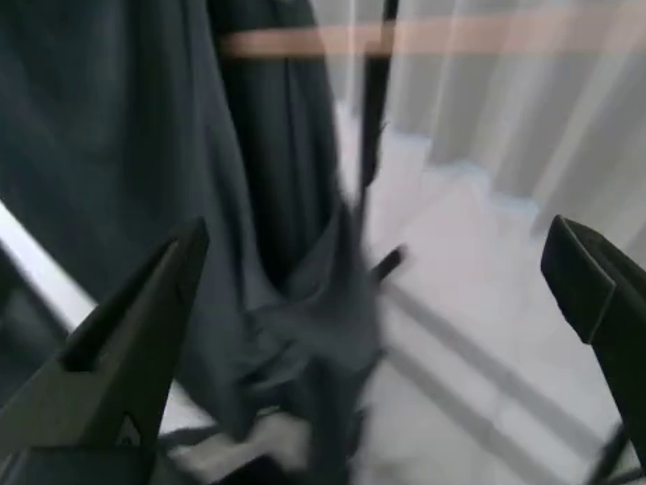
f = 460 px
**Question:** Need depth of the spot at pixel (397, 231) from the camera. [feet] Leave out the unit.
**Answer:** 5

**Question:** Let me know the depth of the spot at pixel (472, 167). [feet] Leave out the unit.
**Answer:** 5

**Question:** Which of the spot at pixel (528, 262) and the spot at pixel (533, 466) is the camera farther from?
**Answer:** spot at pixel (528, 262)

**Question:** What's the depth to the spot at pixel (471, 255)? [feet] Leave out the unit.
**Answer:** 4

